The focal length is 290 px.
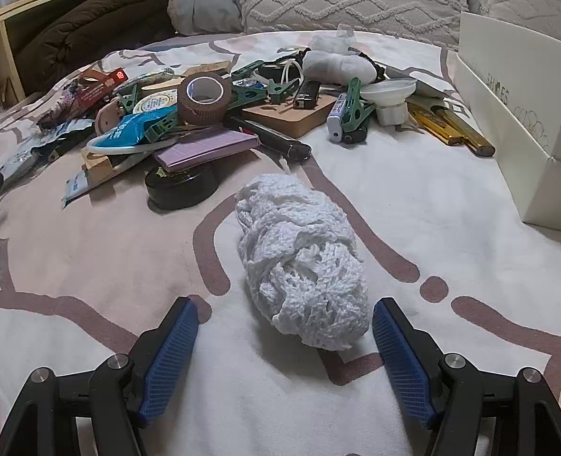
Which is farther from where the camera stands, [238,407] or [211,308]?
[211,308]

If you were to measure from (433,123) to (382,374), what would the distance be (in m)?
0.214

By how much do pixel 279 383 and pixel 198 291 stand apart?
0.175 ft

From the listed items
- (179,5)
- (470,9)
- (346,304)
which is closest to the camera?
(346,304)

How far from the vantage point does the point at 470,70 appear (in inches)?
9.72

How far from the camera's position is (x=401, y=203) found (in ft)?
0.512

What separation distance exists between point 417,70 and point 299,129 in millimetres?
274

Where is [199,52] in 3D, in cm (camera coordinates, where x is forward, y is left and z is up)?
(49.4, 16.4, 34.8)

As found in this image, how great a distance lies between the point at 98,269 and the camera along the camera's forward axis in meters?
0.133

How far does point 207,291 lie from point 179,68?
47.5 cm

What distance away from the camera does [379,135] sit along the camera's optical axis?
218 millimetres

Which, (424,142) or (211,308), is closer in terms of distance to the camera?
(211,308)

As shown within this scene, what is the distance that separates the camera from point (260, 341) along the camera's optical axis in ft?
0.335

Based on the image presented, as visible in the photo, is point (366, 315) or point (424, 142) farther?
point (424, 142)

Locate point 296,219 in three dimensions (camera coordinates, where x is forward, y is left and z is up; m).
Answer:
(0.094, -0.005, 0.003)

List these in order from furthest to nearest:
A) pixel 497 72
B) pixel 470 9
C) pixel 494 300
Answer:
pixel 470 9, pixel 497 72, pixel 494 300

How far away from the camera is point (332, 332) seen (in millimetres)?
83

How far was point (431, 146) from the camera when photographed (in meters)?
0.202

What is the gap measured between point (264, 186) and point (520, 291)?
0.130 meters

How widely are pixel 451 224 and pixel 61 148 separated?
36.8 centimetres

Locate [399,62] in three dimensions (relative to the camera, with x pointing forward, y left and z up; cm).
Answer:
(36.3, -17.7, 24.8)

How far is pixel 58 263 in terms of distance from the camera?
13.8cm

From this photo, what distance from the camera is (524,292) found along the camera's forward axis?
0.103 m
